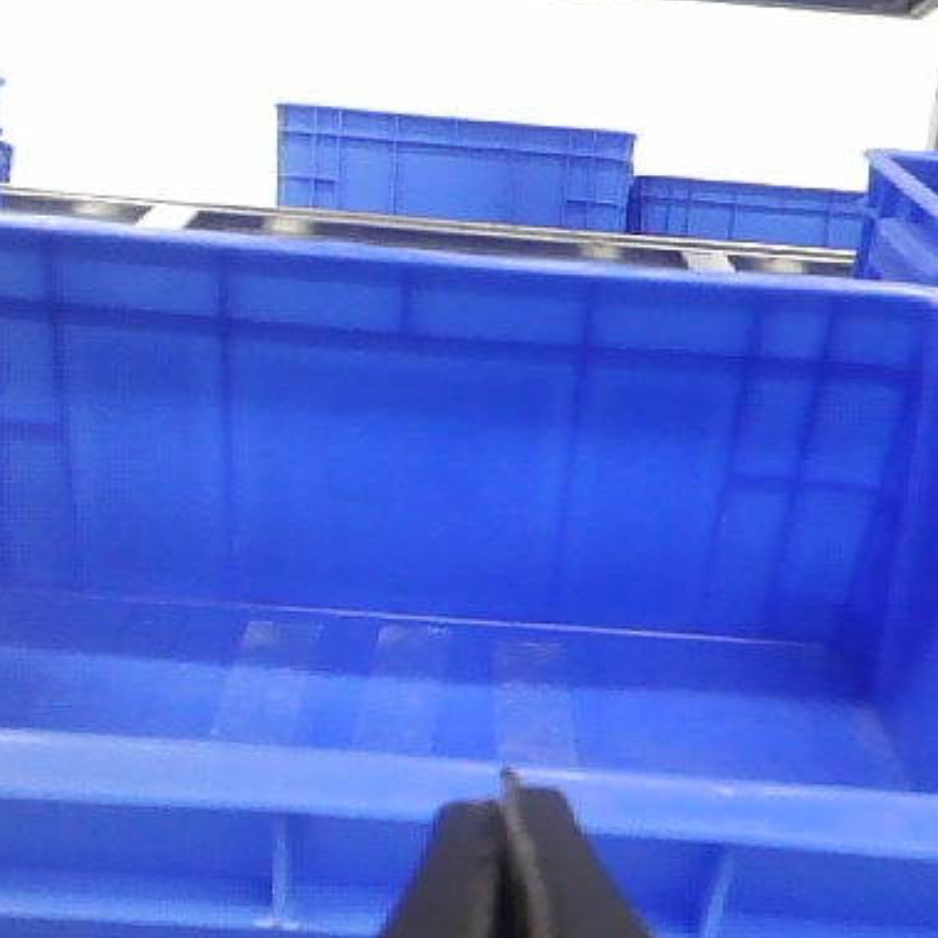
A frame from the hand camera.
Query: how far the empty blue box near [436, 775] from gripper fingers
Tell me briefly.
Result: approx 0.066 meters
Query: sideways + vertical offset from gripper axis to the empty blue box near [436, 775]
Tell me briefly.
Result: It's 0.009 meters to the left and 0.024 meters down.
